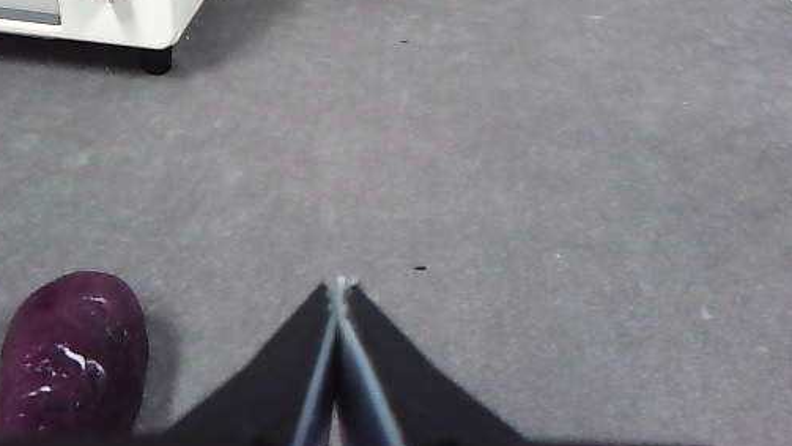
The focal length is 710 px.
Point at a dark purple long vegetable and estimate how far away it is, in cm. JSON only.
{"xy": [76, 342], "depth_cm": 21.2}
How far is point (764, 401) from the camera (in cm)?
27.2
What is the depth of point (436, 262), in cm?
32.1
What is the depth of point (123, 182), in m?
0.348
